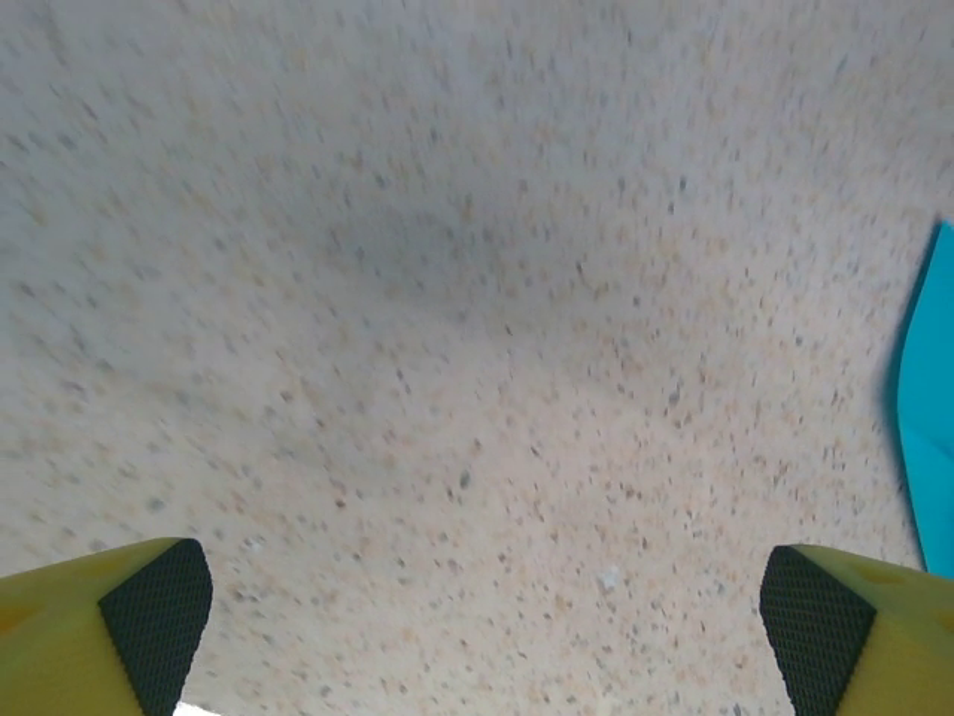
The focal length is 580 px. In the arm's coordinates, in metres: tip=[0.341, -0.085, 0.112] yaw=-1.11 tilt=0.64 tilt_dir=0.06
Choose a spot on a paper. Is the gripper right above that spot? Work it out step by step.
Paper: pixel (926, 376)
Spot straight below the gripper: (399, 494)
Offset right in the image ≈ 0.218 m
Offset up in the image ≈ 0.043 m
Image right, in the arm's axes = (cos(yaw), sin(yaw)) = (cos(-1.11), sin(-1.11)) = (0.445, -0.896)
Image up, in the arm's axes = (-sin(yaw), cos(yaw)) = (0.896, 0.445)
Move = offset right × image right + offset up × image up = 0.218 × (0.445, -0.896) + 0.043 × (0.896, 0.445) = (0.136, -0.176) m
Goal = tip + move = (0.341, -0.085) + (0.136, -0.176) = (0.477, -0.261) m
Length of the move = √(0.136² + (-0.176)²) = 0.222 m
Lined up (within 0.02 m)? 0.222 ≥ 0.02, so no
